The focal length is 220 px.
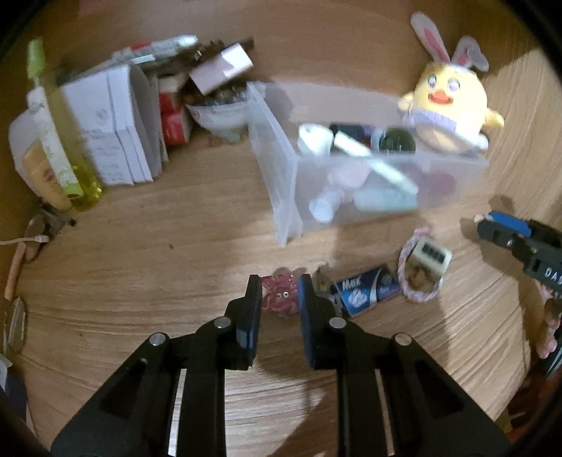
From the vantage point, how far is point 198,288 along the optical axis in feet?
0.456

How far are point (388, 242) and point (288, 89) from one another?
194 mm

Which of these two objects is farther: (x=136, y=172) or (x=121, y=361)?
(x=136, y=172)

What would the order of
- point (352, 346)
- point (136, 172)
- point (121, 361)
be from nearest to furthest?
point (352, 346)
point (121, 361)
point (136, 172)

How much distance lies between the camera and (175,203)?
18.7 centimetres

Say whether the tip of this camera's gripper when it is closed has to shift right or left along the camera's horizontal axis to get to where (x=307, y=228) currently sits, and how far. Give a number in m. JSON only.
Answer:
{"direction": "right", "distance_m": 0.021}

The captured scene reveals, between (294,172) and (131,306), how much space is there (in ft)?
0.479

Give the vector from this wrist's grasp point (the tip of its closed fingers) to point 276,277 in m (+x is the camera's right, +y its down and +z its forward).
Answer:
(-0.002, -0.003, 0.004)

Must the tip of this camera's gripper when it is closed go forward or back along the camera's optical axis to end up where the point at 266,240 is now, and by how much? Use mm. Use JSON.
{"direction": "forward", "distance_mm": 37}

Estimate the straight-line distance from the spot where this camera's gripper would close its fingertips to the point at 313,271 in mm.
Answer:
33

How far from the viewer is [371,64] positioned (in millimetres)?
275

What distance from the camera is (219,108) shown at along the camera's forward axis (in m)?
0.211

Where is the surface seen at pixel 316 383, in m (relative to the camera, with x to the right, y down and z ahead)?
(0.021, 0.093, 0.104)

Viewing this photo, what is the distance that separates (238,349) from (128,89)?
20.2 centimetres

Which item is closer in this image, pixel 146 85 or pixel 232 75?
pixel 146 85

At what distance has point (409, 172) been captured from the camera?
139 millimetres

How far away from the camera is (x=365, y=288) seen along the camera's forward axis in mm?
137

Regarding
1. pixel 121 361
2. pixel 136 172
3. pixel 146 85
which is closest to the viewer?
pixel 121 361

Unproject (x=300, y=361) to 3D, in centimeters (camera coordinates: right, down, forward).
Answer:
(1.2, 8.2, 11.2)

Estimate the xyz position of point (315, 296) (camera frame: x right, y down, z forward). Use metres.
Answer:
(0.016, 0.032, 0.096)

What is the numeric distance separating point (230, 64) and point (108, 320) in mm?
286

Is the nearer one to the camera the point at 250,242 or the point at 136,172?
the point at 250,242

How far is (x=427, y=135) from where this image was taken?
266 mm

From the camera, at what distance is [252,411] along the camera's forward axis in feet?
0.296

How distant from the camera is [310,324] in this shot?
77 mm

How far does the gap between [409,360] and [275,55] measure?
0.368 meters

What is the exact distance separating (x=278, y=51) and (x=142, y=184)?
0.882ft
